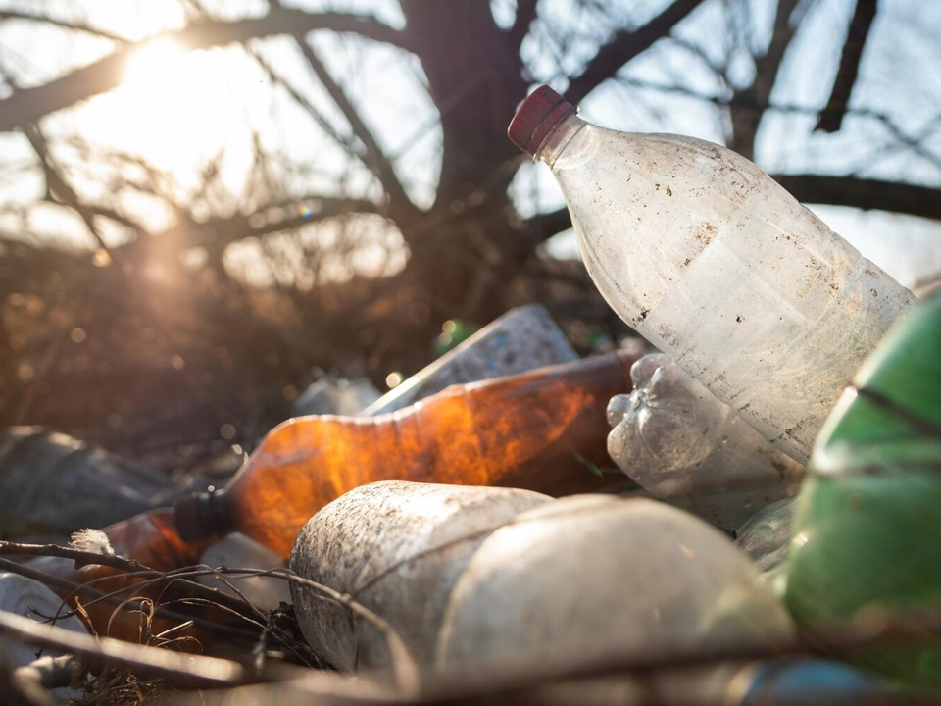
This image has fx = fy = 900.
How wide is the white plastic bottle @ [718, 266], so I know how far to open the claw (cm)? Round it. 9 centimeters
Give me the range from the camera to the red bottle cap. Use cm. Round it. 41 centimeters
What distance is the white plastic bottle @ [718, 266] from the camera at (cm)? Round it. 42 centimeters
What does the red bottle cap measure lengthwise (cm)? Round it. 3 centimeters
